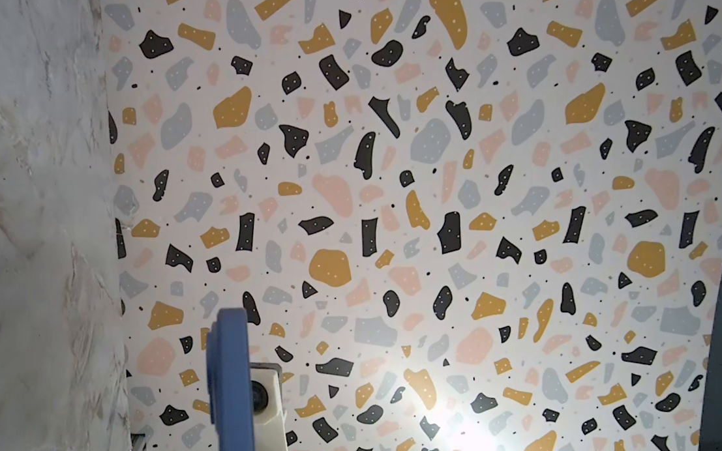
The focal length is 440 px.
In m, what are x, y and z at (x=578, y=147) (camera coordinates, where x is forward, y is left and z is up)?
(0.769, -0.297, 0.094)

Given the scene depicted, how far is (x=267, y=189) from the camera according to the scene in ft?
2.068

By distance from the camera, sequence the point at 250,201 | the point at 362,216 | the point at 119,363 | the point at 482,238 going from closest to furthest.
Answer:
the point at 119,363 < the point at 250,201 < the point at 362,216 < the point at 482,238

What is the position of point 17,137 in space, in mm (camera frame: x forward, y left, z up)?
(284, 249, 63)

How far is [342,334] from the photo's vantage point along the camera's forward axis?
0.674 metres

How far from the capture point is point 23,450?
0.831 feet

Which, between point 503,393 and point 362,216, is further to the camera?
point 503,393

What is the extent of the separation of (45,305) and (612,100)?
78.3 cm

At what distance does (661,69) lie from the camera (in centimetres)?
78.6

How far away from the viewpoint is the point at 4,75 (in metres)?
0.276

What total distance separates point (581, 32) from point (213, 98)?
50.8 centimetres

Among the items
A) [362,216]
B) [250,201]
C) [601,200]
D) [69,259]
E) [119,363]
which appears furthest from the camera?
[601,200]

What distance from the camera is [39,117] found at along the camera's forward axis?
1.056ft

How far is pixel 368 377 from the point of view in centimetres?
69.1

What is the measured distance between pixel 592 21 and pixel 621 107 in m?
0.122

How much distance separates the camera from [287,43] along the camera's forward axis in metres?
0.627

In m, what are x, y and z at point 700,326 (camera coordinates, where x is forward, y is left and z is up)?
(0.866, -0.529, -0.166)

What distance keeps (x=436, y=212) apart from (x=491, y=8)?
255mm

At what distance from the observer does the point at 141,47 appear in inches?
22.30

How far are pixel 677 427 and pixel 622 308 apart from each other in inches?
9.05

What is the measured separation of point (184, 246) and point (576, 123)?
0.585 m

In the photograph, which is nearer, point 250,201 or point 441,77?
point 250,201

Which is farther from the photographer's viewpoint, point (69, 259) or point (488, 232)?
point (488, 232)
